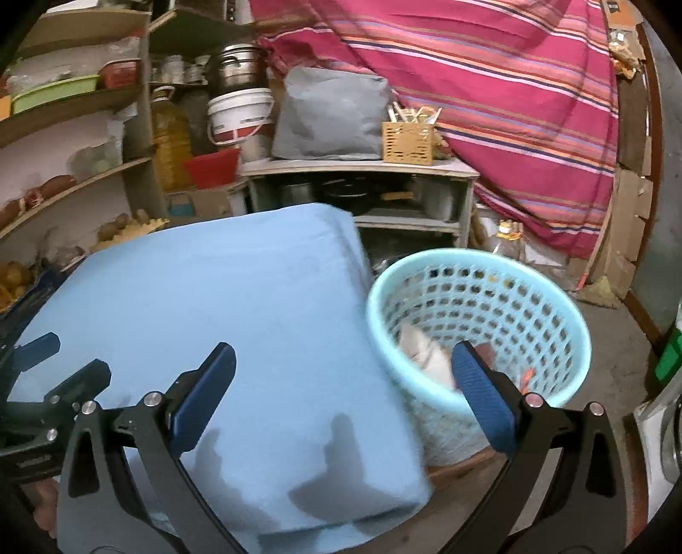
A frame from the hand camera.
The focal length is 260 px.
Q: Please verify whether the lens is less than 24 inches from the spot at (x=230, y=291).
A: Yes.
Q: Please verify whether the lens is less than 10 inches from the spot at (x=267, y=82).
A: No.
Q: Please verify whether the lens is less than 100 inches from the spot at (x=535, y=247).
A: Yes.
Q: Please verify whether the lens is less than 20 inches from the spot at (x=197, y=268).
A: Yes.
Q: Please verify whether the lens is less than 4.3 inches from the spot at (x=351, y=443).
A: No.
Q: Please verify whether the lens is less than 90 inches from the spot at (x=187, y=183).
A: Yes.
